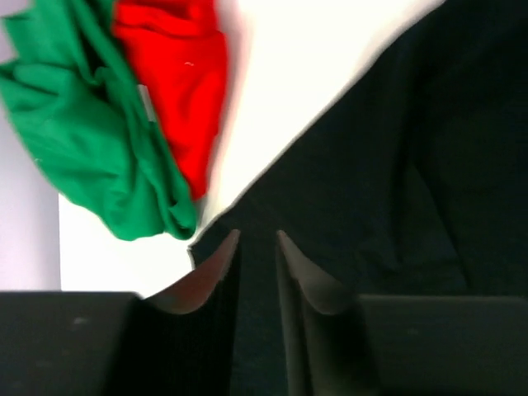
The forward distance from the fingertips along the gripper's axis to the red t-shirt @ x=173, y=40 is 14 cm.
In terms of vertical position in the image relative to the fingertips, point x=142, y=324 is further down.
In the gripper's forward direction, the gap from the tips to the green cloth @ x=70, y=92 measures 13 cm.
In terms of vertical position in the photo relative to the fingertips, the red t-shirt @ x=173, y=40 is further up.
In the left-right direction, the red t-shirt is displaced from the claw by 6 cm to the left.
